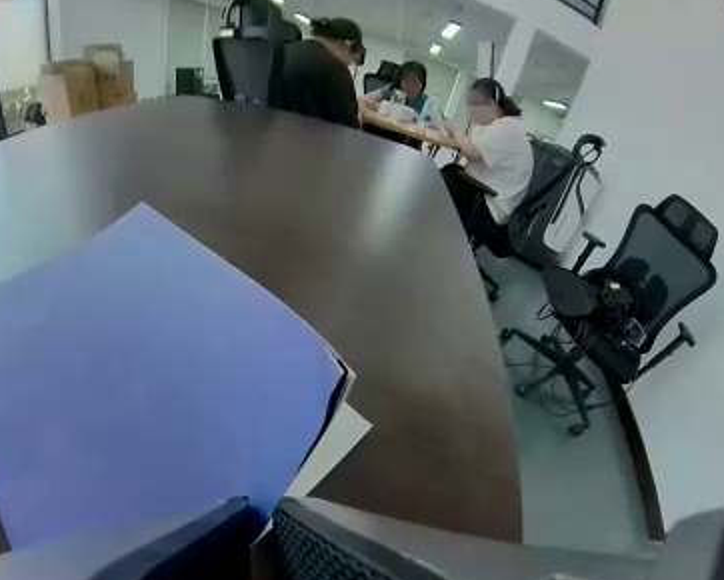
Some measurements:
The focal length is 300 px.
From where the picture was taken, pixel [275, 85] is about 1.06 m away.
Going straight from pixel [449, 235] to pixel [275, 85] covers 1.04 m.
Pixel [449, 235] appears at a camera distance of 0.42 m.
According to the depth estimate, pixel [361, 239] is 0.32 m from the camera.
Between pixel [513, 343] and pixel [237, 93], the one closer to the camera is pixel [237, 93].
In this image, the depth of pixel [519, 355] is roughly 1.86 m.
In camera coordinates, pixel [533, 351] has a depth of 1.96 m.
